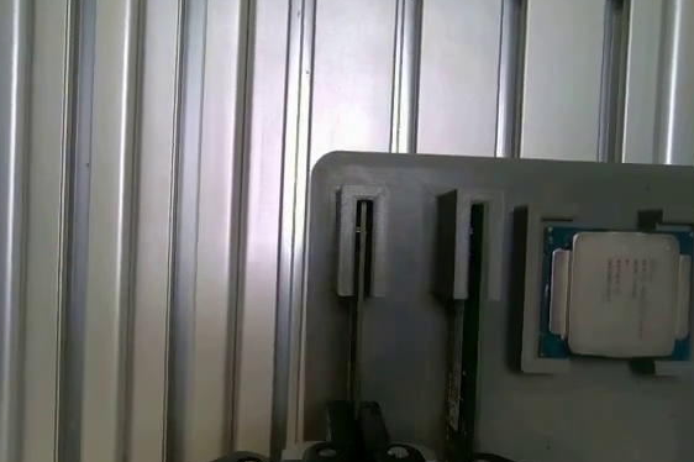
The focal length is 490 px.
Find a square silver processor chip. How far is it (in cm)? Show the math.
Location: (625, 273)
Opposite edges: (620, 357), (626, 233)
Apparent size = sqrt((626 - 620)^2 + (357 - 233)^2) = 124 px
Real size: about 4.2 cm
Depth = focal length * real size / apparent size = 490 * 4.2 / 124 = 16.6 cm
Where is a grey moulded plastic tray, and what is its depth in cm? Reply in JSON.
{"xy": [616, 428], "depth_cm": 17.7}
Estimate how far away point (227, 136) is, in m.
0.178
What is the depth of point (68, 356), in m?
0.178
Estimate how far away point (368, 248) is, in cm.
15.4
